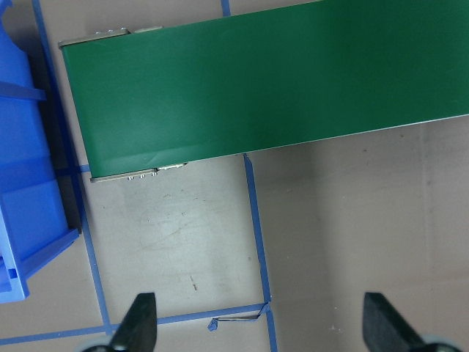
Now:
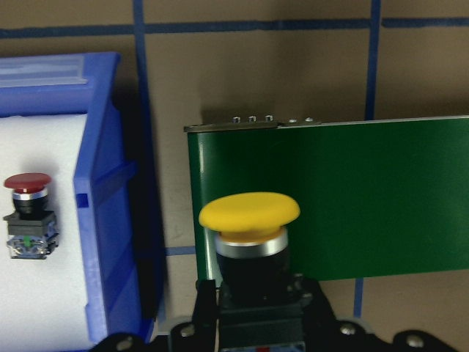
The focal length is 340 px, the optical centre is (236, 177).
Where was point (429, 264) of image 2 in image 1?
[279, 137]
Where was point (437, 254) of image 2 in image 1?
[284, 127]
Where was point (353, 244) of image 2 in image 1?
[209, 126]
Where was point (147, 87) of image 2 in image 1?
[45, 31]
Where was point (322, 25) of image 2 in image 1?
out of view
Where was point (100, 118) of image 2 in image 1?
out of view
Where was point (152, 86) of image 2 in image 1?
[48, 30]
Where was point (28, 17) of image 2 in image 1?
out of view
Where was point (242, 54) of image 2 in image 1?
out of view
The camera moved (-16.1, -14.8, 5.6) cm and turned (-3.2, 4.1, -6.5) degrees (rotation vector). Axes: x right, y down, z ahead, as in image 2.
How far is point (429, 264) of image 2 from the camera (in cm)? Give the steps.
In image 1: (279, 137)
Lens distortion: small
Corrected for the turn = (279, 137) rotated by (3.2, -4.1, 6.5) degrees = (260, 122)
Parallax in x = 260 - 429 = -169 px
Pixels from centre = 260 - 236 = 24 px
Depth = (focal length * move right - pixels from centre * move ahead) / parallax = (340 * (-16.1) - 24 * 5.6) / (-169) = (-5474 - 134.4) / (-169) = -5608.4 / (-169) = 33.2 cm
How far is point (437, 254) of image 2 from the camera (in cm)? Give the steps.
In image 1: (284, 127)
Lens distortion: small
Corrected for the turn = (284, 127) rotated by (3.2, -4.1, 6.5) degrees = (266, 112)
Parallax in x = 266 - 437 = -171 px
Pixels from centre = 266 - 236 = 30 px
Depth = (focal length * move right - pixels from centre * move ahead) / parallax = (340 * (-16.1) - 30 * 5.6) / (-171) = (-5474 - 168) / (-171) = -5642 / (-171) = 33.0 cm
